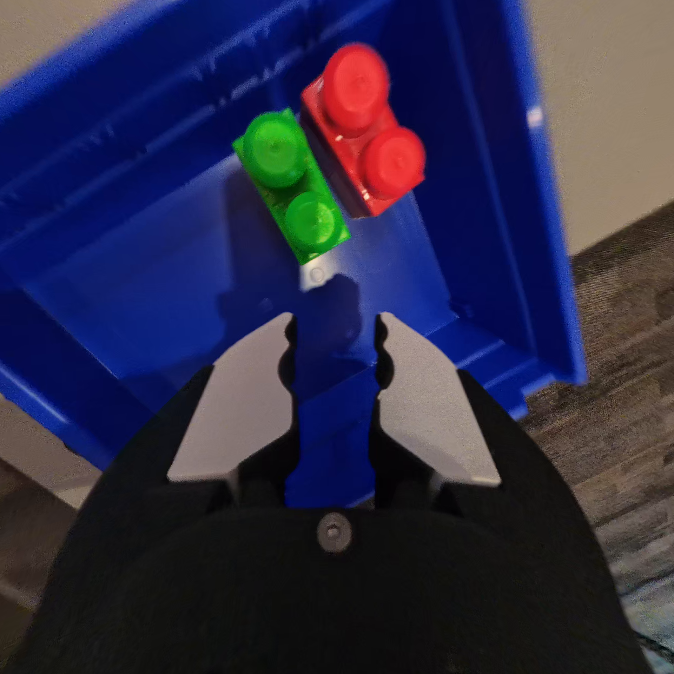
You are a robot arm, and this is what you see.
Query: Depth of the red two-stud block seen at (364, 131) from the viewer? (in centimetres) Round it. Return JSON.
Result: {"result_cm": 13}
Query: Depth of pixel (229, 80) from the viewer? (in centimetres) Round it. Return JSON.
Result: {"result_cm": 12}
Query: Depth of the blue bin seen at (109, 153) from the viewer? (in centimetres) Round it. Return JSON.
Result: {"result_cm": 12}
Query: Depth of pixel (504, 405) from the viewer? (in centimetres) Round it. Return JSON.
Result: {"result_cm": 16}
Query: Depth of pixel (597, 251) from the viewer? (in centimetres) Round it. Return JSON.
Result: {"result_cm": 105}
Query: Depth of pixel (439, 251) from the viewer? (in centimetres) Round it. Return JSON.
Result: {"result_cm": 21}
